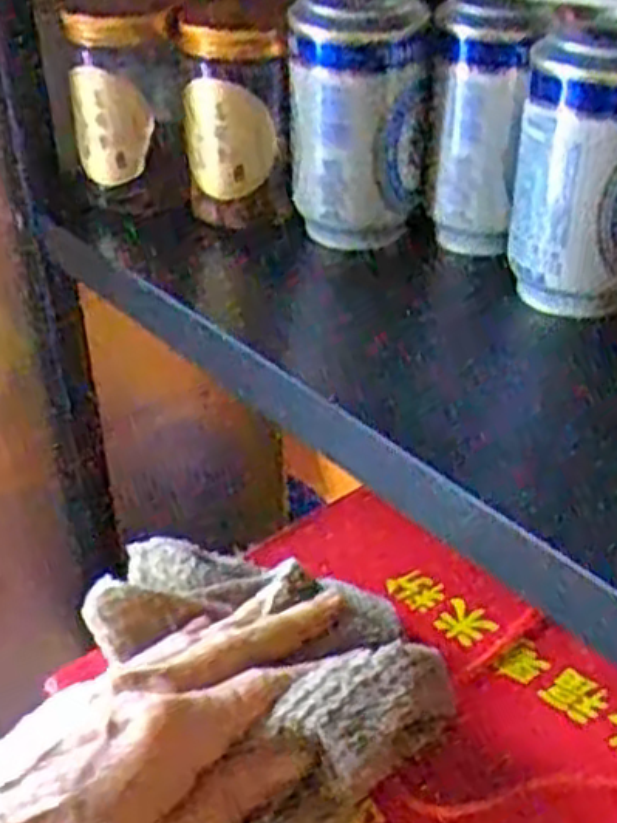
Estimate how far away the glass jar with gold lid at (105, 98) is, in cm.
57.6
